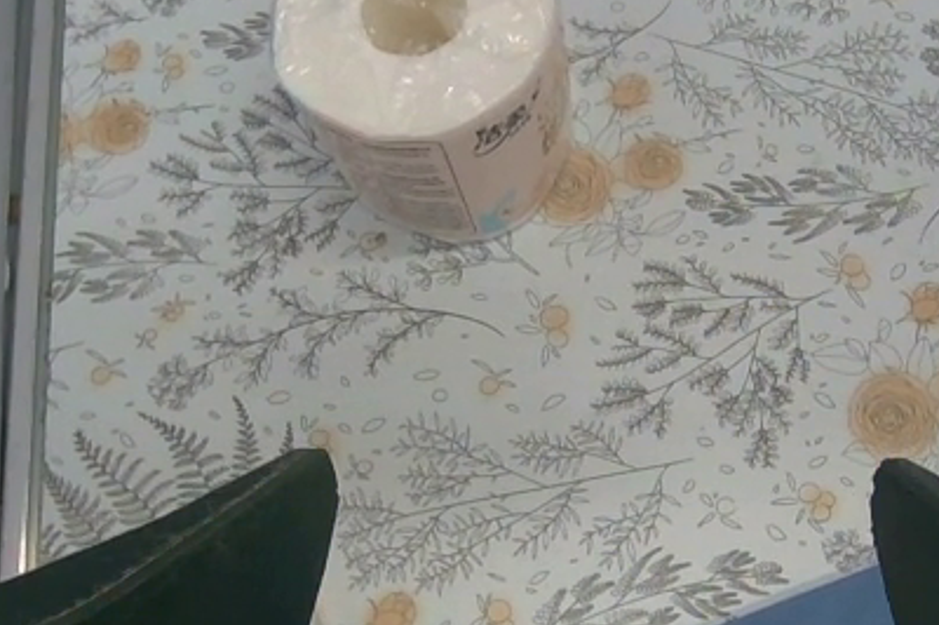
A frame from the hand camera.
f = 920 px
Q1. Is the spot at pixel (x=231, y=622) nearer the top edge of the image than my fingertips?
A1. no

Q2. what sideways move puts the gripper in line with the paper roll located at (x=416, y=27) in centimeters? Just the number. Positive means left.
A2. +7.2

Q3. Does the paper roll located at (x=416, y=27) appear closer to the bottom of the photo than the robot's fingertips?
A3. no

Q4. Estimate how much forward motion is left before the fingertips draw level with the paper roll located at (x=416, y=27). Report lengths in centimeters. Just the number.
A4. 23.6

